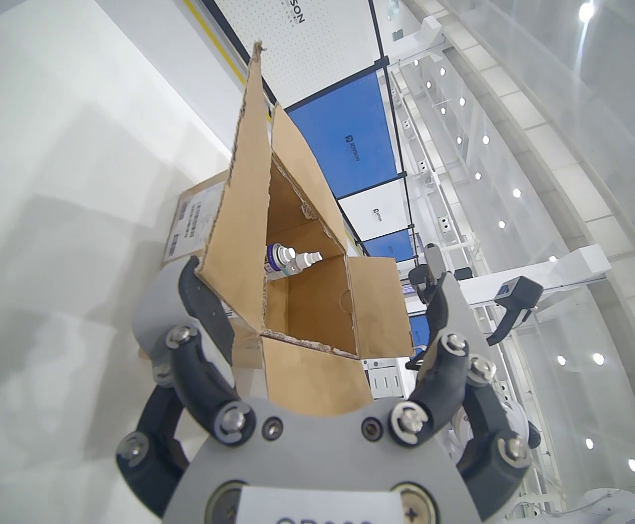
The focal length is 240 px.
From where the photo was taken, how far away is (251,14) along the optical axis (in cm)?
159.8

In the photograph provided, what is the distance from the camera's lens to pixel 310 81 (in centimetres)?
206.0

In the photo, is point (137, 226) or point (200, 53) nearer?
point (137, 226)

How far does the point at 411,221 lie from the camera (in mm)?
4066

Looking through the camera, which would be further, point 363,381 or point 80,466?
point 363,381

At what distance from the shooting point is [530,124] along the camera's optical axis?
5454 millimetres

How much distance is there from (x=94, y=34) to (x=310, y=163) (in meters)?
0.341

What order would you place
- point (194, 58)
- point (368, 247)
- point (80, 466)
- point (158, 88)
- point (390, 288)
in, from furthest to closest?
point (368, 247)
point (194, 58)
point (390, 288)
point (158, 88)
point (80, 466)

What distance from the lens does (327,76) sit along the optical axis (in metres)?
2.038

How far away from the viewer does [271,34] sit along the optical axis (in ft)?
5.657

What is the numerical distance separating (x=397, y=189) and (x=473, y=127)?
572.4 cm

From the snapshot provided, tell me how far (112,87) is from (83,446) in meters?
0.401

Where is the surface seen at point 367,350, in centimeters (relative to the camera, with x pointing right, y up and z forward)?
(8.5, -17.2, 45.9)

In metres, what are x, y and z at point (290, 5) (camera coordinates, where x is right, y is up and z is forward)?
(-0.243, 1.832, 1.574)

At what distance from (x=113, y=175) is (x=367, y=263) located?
0.466 m

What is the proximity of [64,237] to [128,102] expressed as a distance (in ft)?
0.699

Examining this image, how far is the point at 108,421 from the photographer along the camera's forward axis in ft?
0.675

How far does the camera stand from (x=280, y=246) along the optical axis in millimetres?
377

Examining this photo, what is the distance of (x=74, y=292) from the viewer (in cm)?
20.8

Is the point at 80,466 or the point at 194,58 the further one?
the point at 194,58

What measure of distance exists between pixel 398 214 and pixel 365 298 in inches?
143.89

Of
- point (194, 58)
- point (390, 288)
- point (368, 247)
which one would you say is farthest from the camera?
point (368, 247)

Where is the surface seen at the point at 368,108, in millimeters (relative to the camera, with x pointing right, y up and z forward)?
(449, 1531, 2330)
